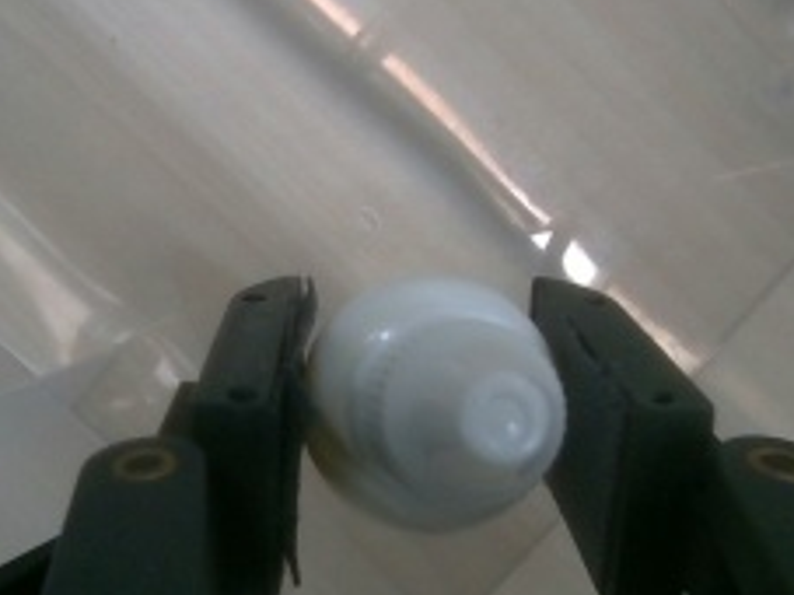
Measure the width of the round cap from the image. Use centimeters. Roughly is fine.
3
